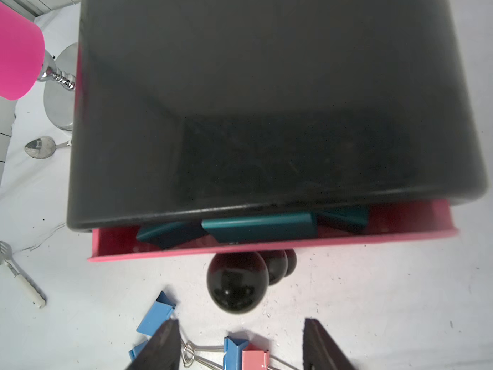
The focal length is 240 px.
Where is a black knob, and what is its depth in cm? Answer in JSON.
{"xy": [236, 280], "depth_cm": 11.1}
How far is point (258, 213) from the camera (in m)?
0.09
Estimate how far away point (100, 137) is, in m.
0.12
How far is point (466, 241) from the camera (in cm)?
20.6
